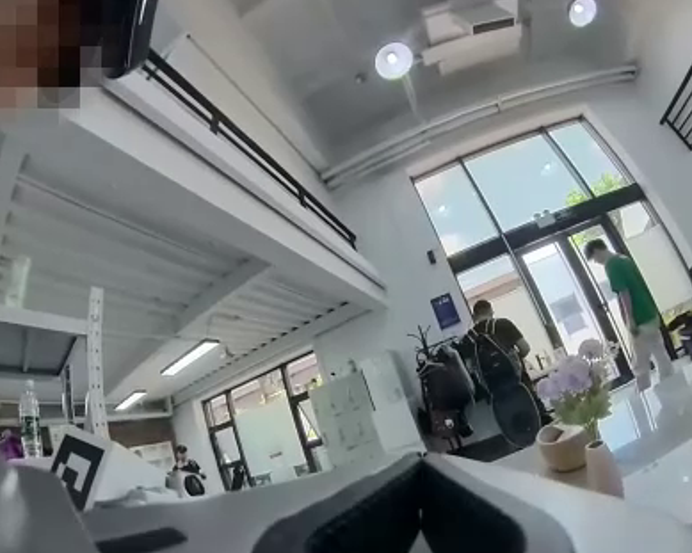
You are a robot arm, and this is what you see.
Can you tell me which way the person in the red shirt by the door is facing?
The shirt by the door is green, not red.
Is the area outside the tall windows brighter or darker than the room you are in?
The area outside the windows is brighter than the room.
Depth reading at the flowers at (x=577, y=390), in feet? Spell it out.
one foot
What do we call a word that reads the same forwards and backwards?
A word that reads the same both ways is called a palindrome.
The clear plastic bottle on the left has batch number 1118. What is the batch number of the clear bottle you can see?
1118
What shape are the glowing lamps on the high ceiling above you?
The glowing lamps on the high ceiling are round.
